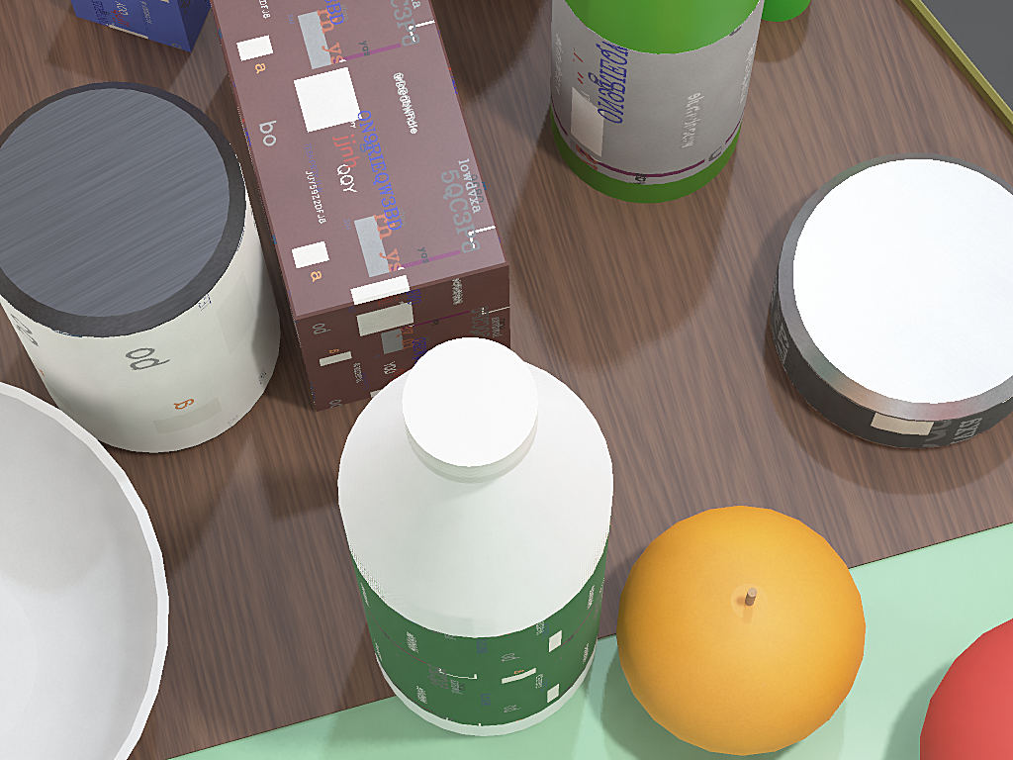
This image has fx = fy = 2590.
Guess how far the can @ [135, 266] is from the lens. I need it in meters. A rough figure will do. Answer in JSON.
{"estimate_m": 0.68}

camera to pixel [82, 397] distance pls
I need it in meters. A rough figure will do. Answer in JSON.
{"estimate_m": 0.74}

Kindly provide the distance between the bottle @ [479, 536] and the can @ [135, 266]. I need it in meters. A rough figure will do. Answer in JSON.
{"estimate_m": 0.14}

